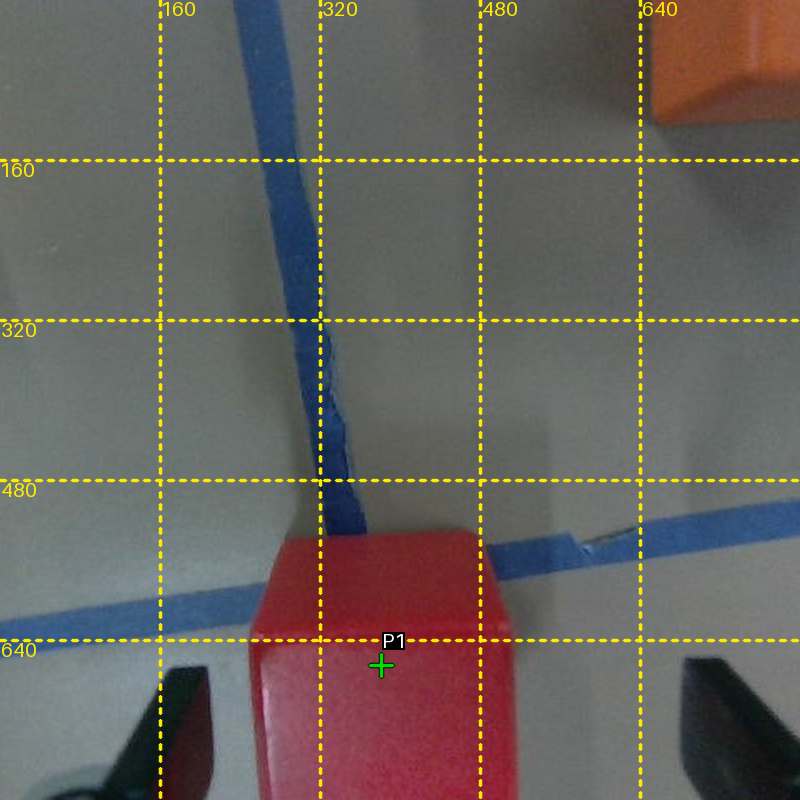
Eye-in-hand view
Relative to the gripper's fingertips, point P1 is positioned 0.012 m left, 0.010 m up and 0.016 m back.
